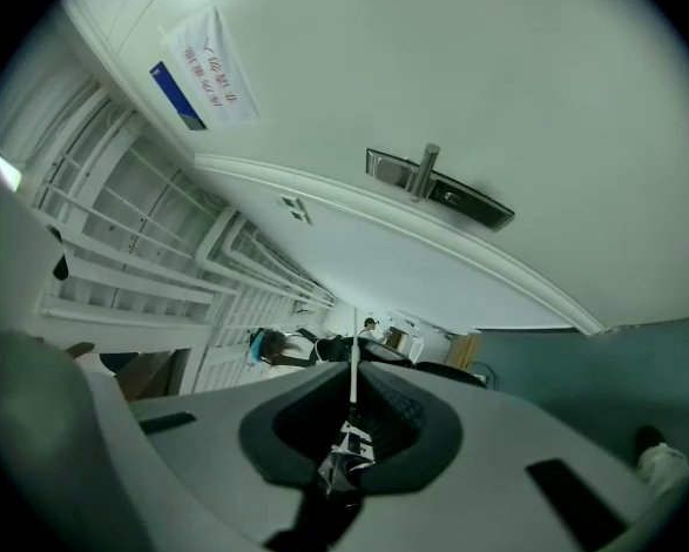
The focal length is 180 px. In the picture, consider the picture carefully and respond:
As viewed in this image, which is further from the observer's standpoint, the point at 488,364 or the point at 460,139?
the point at 488,364

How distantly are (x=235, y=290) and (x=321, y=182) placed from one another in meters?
1.642

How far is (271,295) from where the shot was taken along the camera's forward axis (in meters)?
2.429

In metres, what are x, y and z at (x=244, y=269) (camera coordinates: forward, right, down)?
(1.627, -0.979, -0.063)

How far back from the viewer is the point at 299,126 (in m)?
0.316

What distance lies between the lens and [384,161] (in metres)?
0.314

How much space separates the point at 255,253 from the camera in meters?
1.685

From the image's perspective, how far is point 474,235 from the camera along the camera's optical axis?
376mm

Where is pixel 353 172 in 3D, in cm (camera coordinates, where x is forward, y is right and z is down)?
(39.3, 2.0, -25.2)

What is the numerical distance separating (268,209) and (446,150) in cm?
93.7

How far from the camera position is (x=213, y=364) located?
1.764 meters

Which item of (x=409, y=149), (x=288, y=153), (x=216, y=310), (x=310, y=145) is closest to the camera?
(x=409, y=149)

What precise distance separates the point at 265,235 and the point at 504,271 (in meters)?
1.740

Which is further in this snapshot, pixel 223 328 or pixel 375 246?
pixel 223 328

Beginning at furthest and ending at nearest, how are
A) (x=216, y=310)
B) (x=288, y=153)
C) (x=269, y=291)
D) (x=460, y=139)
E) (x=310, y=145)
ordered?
(x=269, y=291) → (x=216, y=310) → (x=288, y=153) → (x=310, y=145) → (x=460, y=139)

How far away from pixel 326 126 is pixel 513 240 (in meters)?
0.486

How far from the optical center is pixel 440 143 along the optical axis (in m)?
0.227

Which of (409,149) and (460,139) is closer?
(460,139)

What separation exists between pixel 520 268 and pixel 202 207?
176.3 cm

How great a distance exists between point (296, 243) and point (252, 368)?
231.8 centimetres

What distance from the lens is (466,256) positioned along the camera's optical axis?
43.9 cm

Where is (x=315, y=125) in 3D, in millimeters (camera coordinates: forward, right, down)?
(301, -65, -312)

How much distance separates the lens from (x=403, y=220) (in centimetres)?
46.1
